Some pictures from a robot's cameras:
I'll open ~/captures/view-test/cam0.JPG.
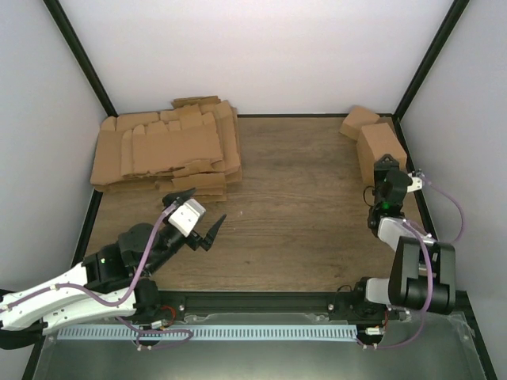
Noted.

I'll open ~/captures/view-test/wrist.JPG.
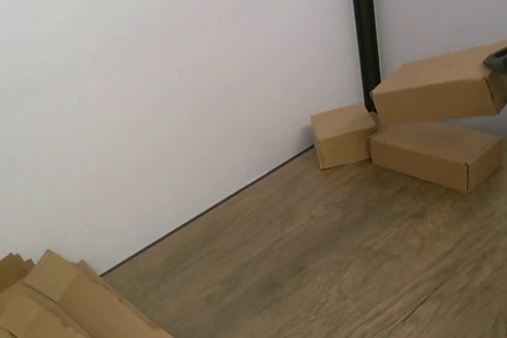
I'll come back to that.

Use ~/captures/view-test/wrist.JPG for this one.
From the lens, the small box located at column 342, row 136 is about 30 inches away.
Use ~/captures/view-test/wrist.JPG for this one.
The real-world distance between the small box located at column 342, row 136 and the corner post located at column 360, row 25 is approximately 11 inches.
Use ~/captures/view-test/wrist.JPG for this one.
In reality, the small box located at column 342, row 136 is 4 inches wide.
